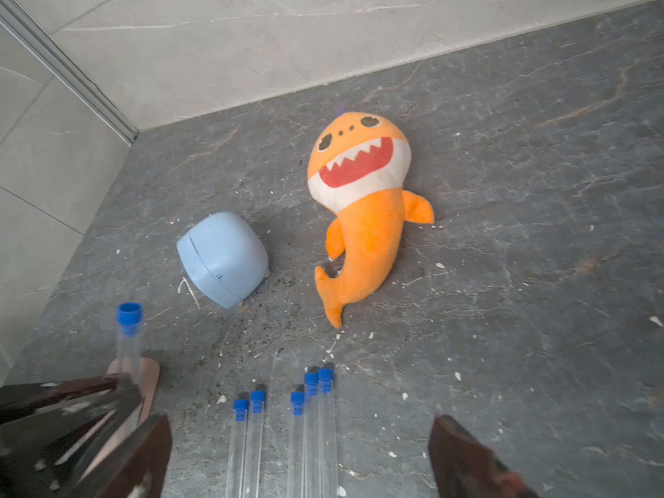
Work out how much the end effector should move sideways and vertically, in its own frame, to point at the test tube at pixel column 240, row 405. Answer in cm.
Go 7.2 centimeters left and 19.8 centimeters down.
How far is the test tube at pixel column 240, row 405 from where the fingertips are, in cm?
About 26.8 centimeters.
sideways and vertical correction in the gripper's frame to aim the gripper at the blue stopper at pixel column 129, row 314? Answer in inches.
You'd move 4.9 inches left and 1.6 inches down.
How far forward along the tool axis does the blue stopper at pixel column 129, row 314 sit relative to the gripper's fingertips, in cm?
10.9 centimeters forward.
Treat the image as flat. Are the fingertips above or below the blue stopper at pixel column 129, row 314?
In the image, the fingertips are below the blue stopper at pixel column 129, row 314.
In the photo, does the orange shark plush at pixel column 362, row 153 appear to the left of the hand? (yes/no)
no
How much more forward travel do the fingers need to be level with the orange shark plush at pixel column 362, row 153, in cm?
Looks like 26.7 centimeters.
